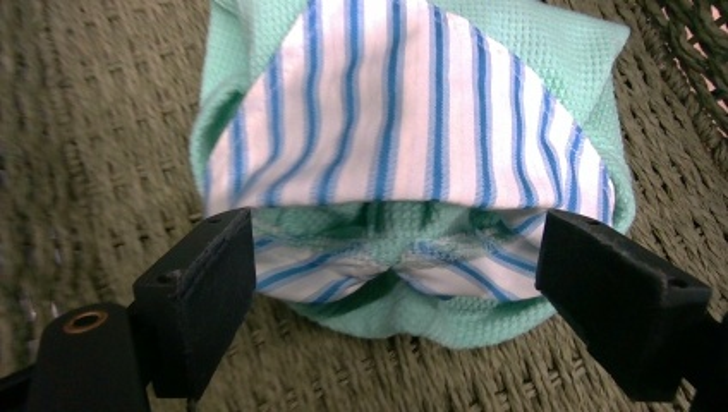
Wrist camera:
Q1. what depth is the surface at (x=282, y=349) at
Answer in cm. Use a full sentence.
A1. The camera sees the surface at (x=282, y=349) at a depth of 14.0 centimeters.

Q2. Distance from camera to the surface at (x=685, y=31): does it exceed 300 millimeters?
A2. no

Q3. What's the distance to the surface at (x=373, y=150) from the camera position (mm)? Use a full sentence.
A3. The camera sees the surface at (x=373, y=150) at a depth of 114 millimeters.

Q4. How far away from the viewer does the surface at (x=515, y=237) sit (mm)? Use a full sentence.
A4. In this image, the depth of the surface at (x=515, y=237) is roughly 107 millimeters.

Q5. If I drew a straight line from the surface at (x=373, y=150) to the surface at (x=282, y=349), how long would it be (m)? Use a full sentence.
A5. The distance from the surface at (x=373, y=150) to the surface at (x=282, y=349) is 0.083 meters.

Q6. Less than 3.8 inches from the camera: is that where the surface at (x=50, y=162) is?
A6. no

